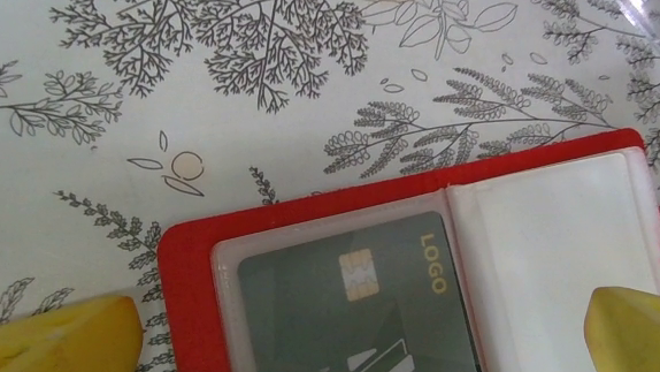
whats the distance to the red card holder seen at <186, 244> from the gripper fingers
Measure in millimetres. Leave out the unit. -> 43
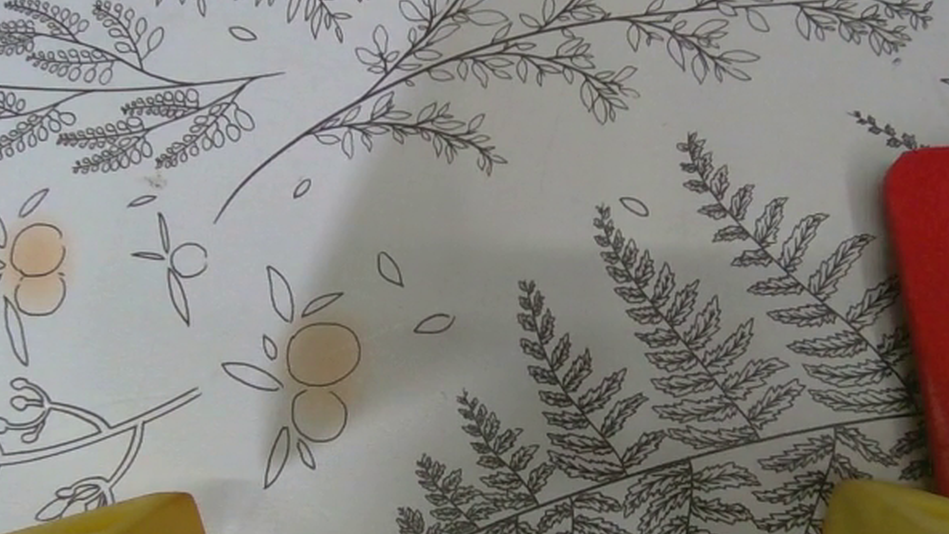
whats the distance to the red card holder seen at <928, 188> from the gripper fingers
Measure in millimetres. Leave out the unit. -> 83
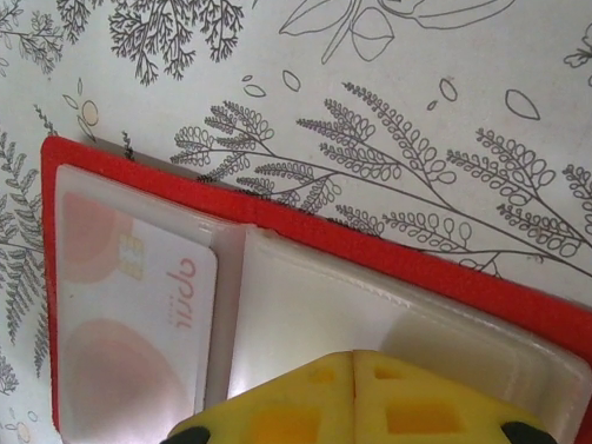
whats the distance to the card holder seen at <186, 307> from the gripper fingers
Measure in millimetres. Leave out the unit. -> 47
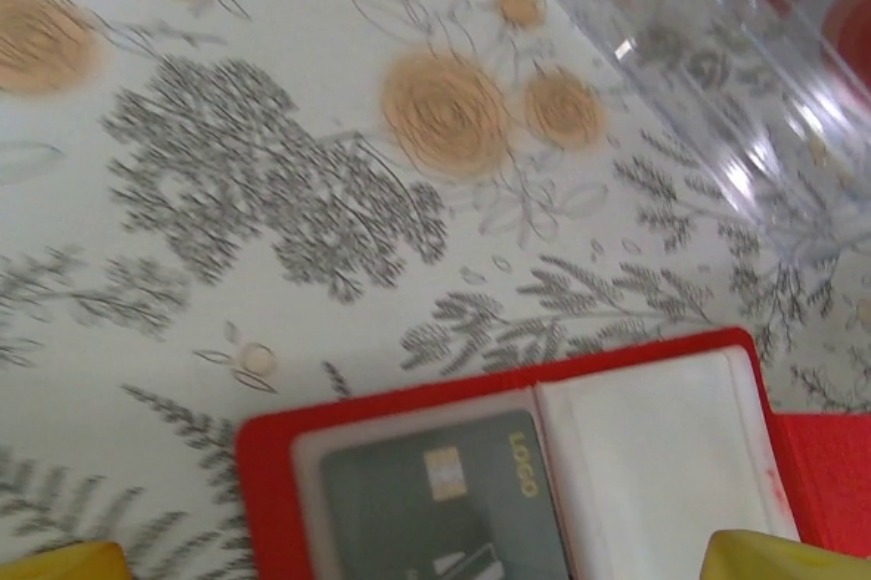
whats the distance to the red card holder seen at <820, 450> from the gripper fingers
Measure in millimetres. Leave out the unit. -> 151
